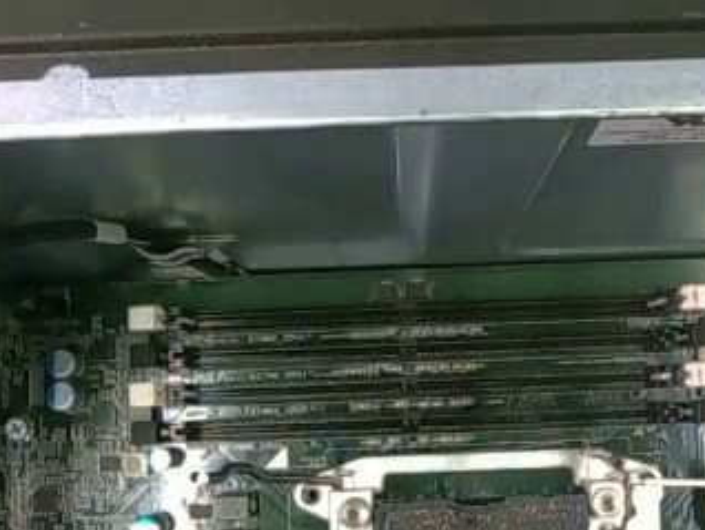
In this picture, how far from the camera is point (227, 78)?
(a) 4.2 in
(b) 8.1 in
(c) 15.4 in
a
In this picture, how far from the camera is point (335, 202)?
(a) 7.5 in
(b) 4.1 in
a
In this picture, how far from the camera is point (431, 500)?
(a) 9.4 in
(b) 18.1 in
a
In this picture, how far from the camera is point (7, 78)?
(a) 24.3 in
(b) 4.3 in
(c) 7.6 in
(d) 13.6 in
b
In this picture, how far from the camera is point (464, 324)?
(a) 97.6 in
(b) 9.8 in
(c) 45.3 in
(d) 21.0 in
b
